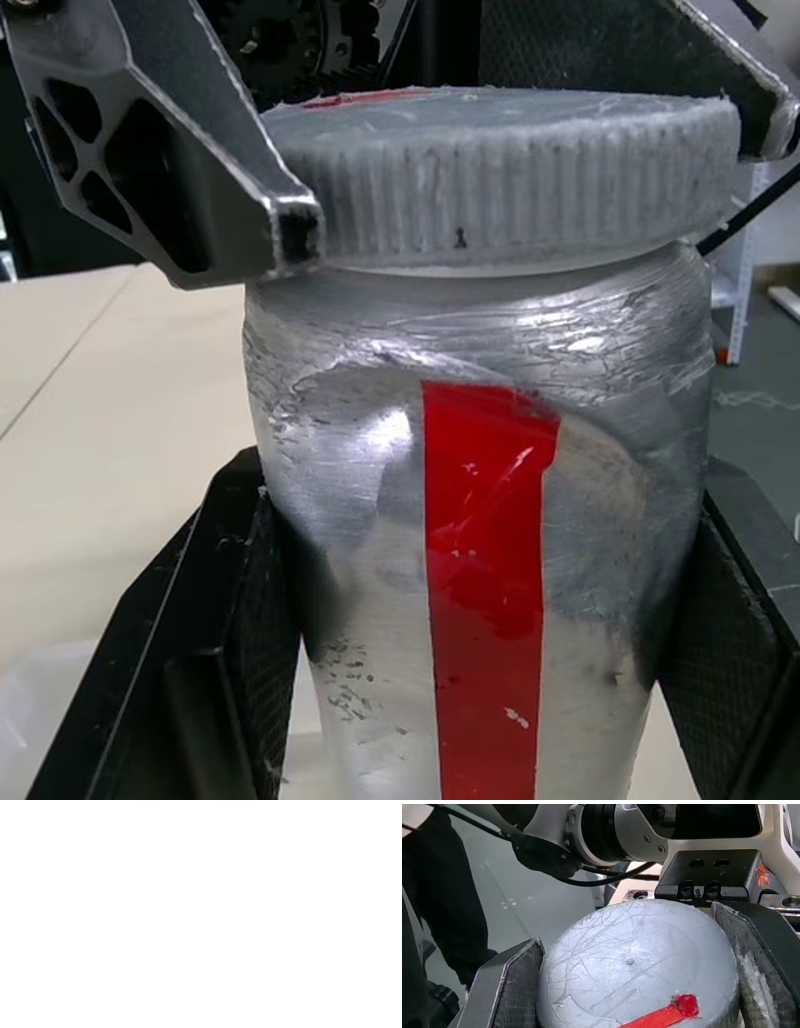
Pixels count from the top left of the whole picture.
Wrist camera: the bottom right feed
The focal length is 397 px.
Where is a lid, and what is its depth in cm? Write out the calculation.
Pixel: (635, 997)
Opposite edges: (540, 993), (737, 993)
Size in the image = 737 - 540 = 197 px
True size ≈ 4.1 cm
Distance = focal length × true size / size in the image = 397 × 4.1 / 197 = 8.3 cm
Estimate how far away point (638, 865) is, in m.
0.365
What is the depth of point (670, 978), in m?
0.080
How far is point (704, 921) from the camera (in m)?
0.090
